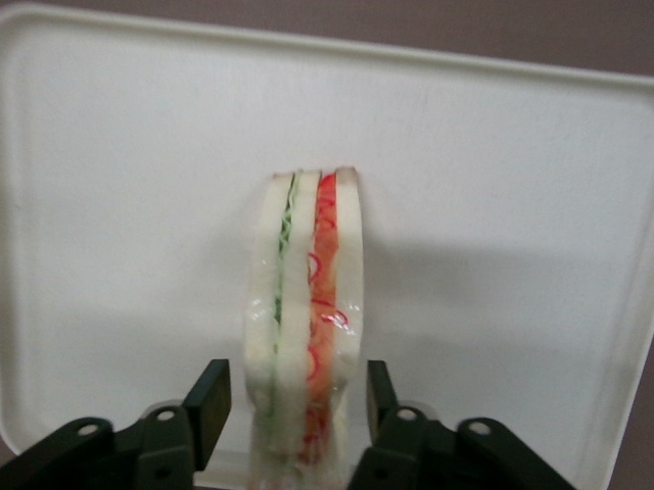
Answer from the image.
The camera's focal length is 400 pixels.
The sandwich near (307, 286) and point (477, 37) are 15.6 cm apart.
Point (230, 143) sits 21.6 cm from the camera.
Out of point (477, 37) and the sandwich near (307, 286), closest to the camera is the sandwich near (307, 286).
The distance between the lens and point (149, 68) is 20.9 cm.
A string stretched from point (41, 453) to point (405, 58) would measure 21.5 cm.
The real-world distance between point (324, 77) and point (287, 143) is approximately 4.0 cm.
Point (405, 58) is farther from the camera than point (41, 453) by 10.9 cm.
